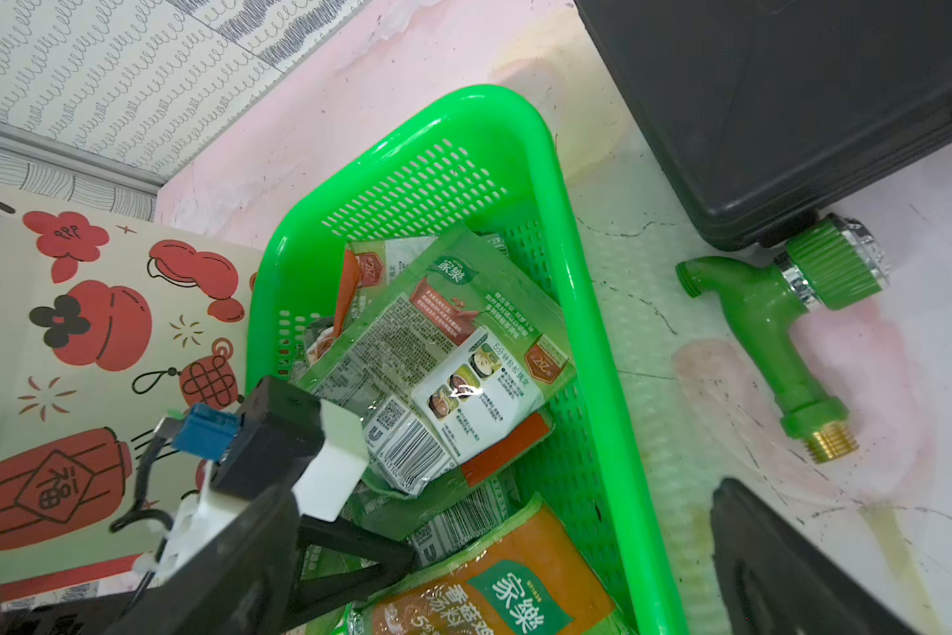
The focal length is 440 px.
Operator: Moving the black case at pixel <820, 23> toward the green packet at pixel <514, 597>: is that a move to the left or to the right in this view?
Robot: left
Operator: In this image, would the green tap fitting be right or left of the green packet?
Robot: right
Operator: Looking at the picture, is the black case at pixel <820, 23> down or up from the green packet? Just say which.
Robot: up
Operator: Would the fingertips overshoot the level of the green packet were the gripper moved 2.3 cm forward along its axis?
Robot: No.
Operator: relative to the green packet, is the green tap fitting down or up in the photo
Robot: up
